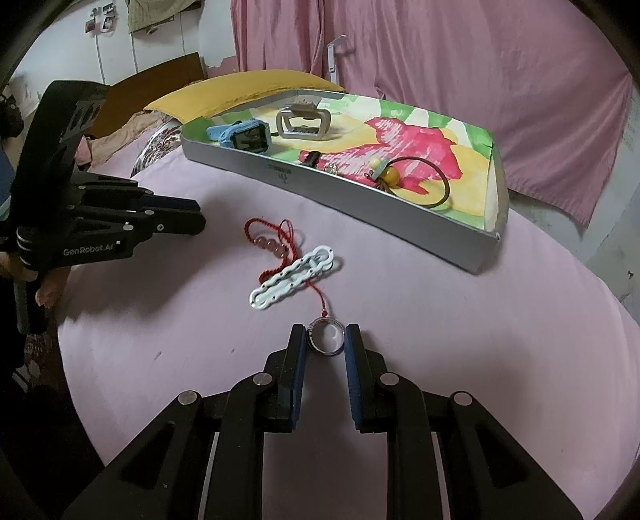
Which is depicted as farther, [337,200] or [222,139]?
[222,139]

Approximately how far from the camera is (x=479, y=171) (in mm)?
230

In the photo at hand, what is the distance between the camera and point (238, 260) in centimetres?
15.7

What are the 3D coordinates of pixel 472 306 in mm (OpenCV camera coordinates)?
(96, 23, 135)

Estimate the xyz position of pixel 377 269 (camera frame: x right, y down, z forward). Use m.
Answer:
(0.035, -0.001, 0.153)

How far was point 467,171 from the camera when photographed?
230mm

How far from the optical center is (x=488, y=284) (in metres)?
0.14

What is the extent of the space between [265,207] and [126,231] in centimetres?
11.0

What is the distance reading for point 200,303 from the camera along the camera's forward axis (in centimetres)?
13.7

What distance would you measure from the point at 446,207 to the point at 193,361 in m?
0.22

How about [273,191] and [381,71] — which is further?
[381,71]

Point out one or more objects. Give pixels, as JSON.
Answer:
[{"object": "silver ring", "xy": [326, 339]}]

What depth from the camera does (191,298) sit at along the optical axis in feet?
0.46

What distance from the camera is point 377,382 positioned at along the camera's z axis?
0.07 m

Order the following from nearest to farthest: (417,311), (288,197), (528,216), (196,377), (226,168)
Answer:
(196,377) → (417,311) → (288,197) → (226,168) → (528,216)

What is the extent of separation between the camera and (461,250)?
13.9 cm

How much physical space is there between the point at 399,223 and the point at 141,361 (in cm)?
18.7

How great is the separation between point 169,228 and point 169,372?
0.10 metres
